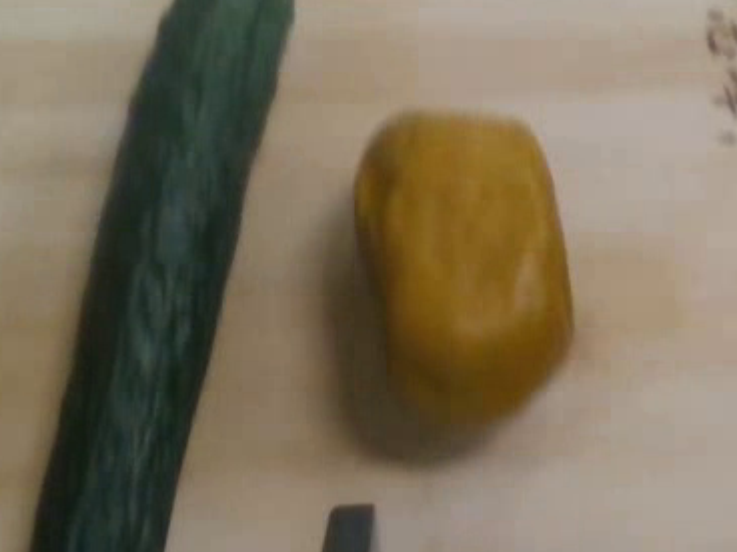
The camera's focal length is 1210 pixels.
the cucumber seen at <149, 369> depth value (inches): 12.7
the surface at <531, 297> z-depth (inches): 12.4
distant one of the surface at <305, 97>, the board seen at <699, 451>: surface at <305, 97>
